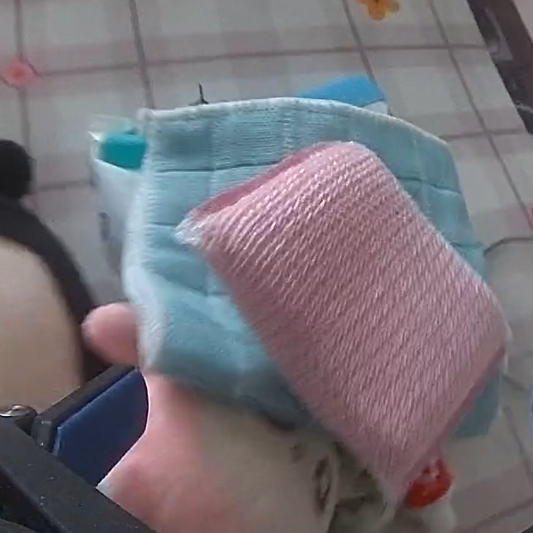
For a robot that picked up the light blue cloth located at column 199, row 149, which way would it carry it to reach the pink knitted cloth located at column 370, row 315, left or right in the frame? right
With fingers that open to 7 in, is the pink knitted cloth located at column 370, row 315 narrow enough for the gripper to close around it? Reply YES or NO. YES
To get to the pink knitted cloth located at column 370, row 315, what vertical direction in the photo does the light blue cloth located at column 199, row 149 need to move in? down
